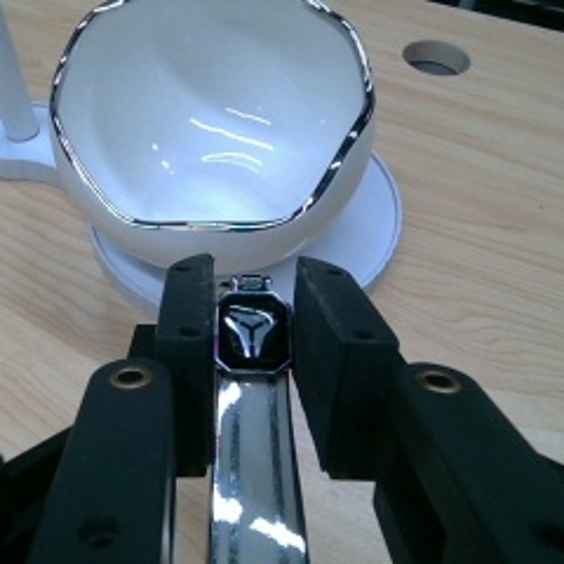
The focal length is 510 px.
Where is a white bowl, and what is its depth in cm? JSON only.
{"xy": [212, 92], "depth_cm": 26.4}
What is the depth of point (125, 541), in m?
0.047
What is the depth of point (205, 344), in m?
0.077
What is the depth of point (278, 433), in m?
0.085
